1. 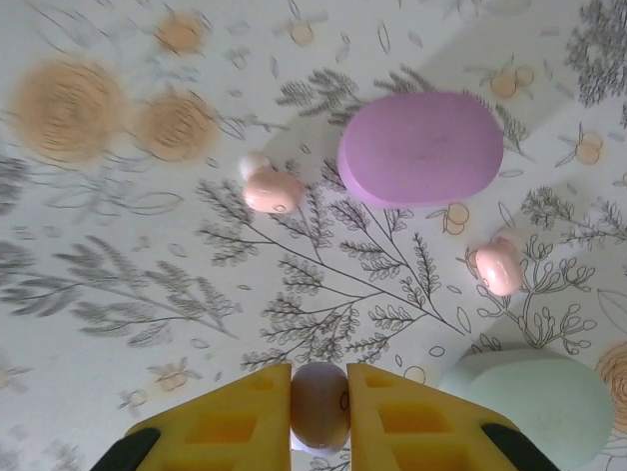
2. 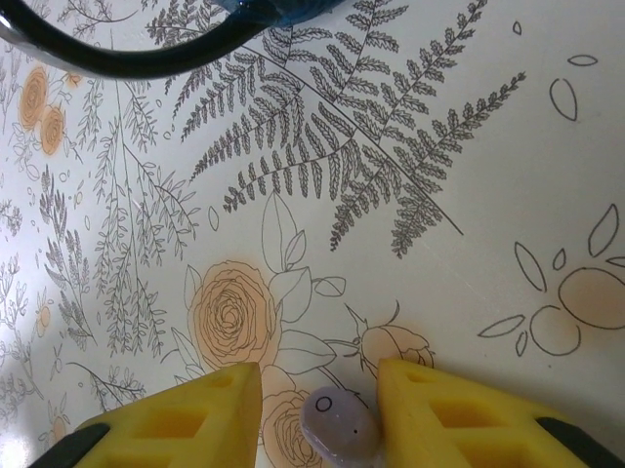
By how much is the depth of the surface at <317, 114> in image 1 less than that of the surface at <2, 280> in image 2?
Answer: 0.079 m
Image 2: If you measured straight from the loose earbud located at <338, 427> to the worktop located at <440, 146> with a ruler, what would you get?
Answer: Around 0.071 m
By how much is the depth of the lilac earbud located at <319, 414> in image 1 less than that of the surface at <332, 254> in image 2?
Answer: 0.023 m
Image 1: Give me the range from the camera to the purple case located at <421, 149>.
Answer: Around 0.136 m
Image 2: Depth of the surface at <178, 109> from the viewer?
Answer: Around 0.152 m
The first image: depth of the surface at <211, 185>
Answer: Around 0.155 m
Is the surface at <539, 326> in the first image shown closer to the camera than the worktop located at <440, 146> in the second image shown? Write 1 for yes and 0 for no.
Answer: 0
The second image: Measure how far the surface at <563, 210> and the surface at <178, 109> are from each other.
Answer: Around 0.137 m
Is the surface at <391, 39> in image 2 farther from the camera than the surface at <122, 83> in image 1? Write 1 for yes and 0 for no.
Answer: 0
